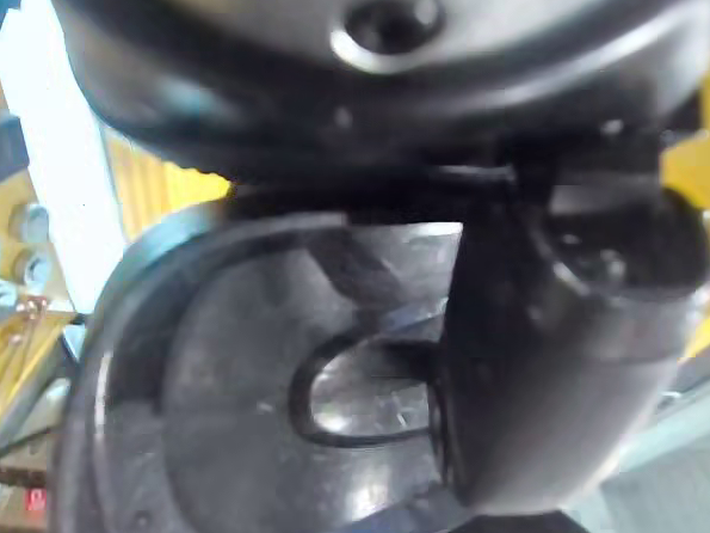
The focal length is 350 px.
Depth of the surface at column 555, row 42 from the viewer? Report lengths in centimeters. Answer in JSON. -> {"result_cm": 4.0}
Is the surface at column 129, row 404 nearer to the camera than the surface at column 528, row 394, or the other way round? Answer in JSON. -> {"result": "surface at column 528, row 394"}
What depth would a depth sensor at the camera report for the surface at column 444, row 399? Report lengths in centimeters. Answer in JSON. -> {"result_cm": 6.5}
